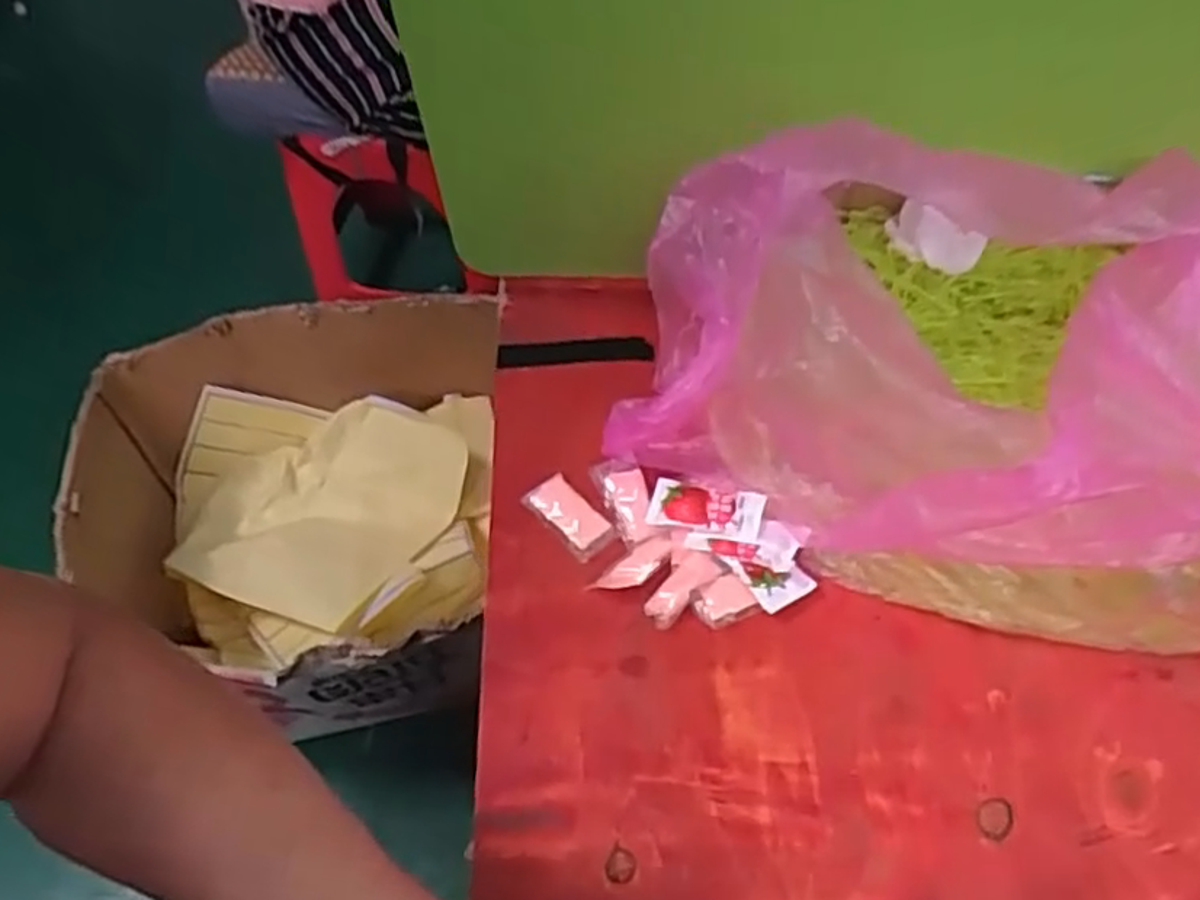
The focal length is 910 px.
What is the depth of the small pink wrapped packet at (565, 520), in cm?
46.1
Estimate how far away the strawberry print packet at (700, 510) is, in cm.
45.0
